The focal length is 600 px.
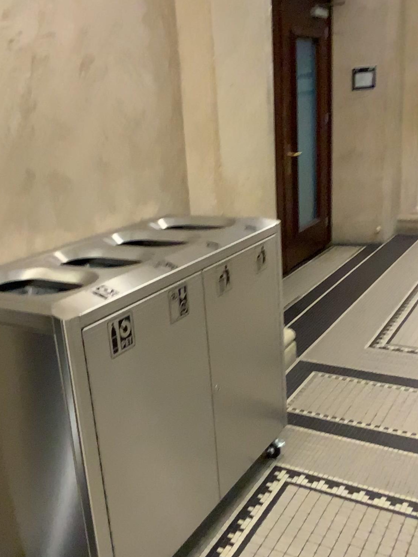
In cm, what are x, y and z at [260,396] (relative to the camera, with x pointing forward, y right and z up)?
(228, 20, -45)

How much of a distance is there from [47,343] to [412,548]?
1391 millimetres

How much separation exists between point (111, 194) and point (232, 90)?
2.75 ft

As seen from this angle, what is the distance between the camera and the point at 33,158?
6.50 ft

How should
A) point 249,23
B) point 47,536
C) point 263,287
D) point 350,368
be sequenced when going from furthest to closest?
point 350,368, point 249,23, point 263,287, point 47,536

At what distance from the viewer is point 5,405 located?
154cm

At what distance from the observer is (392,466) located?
2.37m

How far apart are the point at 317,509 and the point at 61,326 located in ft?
4.28

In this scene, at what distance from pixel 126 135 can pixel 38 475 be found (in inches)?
54.2

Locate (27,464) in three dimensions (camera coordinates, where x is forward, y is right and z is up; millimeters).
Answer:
(1566, -482, -494)

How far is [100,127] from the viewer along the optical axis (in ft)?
7.41

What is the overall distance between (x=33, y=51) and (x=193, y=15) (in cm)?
89

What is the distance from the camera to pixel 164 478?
1764mm

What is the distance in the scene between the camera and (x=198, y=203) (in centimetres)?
273

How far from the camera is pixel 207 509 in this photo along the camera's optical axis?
2066 millimetres

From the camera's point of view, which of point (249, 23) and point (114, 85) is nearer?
point (114, 85)

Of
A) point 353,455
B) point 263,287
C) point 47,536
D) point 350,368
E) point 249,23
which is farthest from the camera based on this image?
point 350,368

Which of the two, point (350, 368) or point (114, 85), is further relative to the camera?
point (350, 368)

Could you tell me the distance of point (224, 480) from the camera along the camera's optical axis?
212cm

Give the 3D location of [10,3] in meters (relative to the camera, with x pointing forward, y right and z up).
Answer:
(1.86, -0.61, 0.84)

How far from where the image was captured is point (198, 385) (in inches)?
74.7

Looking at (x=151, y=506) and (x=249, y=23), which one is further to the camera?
(x=249, y=23)

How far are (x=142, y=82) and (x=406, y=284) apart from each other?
2972 mm
